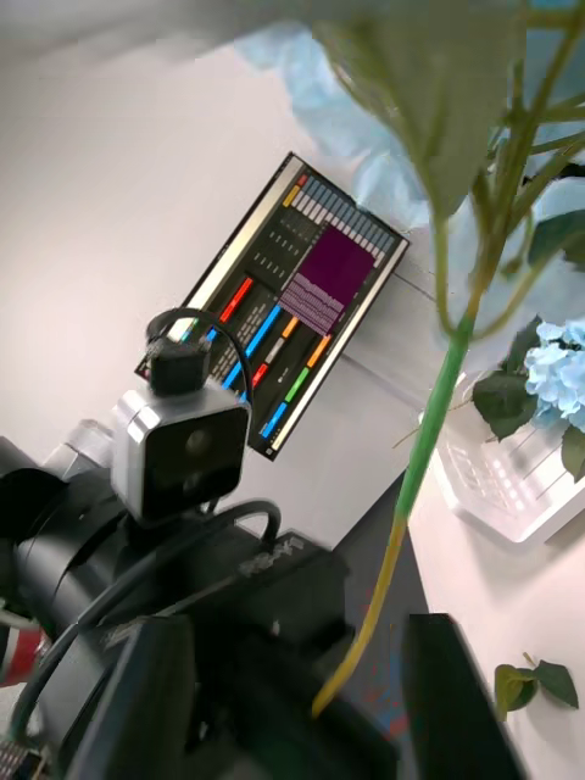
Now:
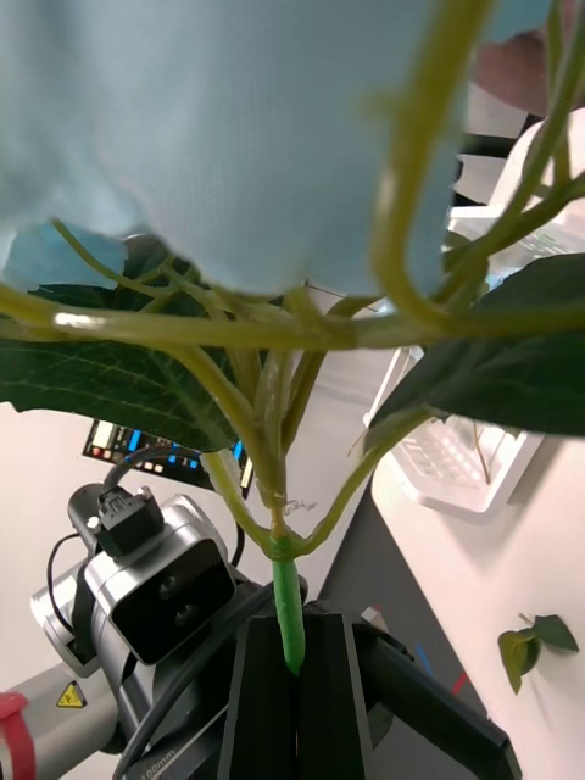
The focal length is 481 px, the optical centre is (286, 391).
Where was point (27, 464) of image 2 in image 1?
[81, 367]
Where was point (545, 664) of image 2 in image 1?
[536, 709]
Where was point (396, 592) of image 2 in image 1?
[387, 596]
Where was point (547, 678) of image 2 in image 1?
[534, 722]
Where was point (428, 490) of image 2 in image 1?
[467, 503]
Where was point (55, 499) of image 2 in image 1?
[97, 406]
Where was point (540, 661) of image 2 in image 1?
[532, 703]
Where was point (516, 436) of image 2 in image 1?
[576, 479]
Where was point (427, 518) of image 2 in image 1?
[452, 532]
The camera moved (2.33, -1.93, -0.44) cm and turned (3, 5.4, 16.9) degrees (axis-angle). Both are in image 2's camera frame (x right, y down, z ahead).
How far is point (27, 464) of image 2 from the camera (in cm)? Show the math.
Same point in image 1: (81, 367)
Lens distortion: small
With the camera's turn undone = (81, 367) rotated by (-3, -5.4, -16.9) degrees = (31, 462)
Parallax in x = 31 - 27 = 4 px, too small to triangulate
Depth by eye ≈ 212.9 cm
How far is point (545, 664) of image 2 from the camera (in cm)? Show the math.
Same point in image 1: (536, 709)
Lens distortion: small
With the camera's turn undone = (536, 709) rotated by (-3, -5.4, -16.9) degrees = (570, 649)
Parallax in x = 570 - 545 = 25 px
Pixels from centre = 570 - 286 = 284 px
Depth = (focal length · move right - pixels from centre · move ahead) / parallax = (481 · 2.33 - 284 · (-0.44)) / 25 = (1120.73 - (-124.96)) / 25 = 1245.69 / 25 = 49.8 cm
